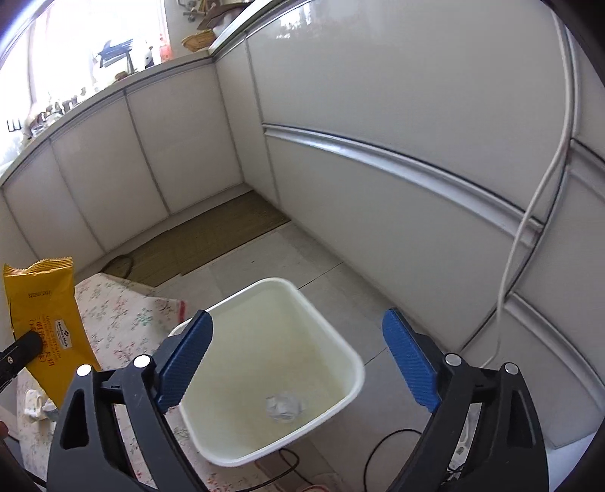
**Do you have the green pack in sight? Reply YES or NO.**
NO

**Tell me the distance between the camera and the crumpled white paper ball.**
Around 38.9cm

**How much distance separates the camera from the white bin?**
Around 26.4cm

**Can you tell how far pixel [417, 316] is from the camera?**
Around 44.1cm

